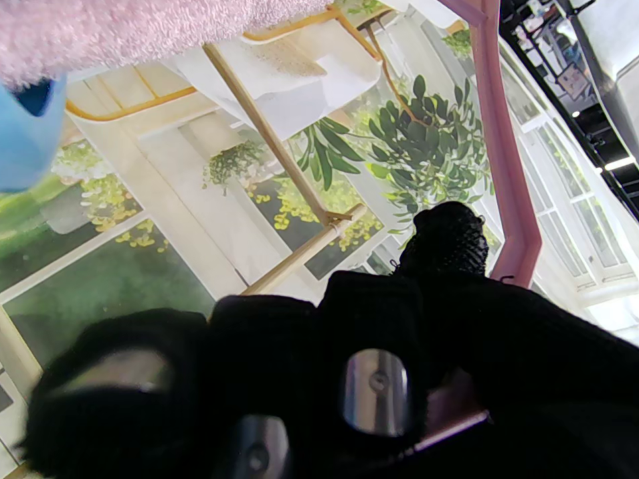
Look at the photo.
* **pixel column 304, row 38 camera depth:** 68 cm.
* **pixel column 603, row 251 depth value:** 83 cm.
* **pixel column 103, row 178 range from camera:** 50 cm.
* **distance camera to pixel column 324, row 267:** 57 cm.
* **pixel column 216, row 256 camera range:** 52 cm.
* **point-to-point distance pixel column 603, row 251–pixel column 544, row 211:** 20 cm.
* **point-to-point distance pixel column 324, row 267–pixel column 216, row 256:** 16 cm.
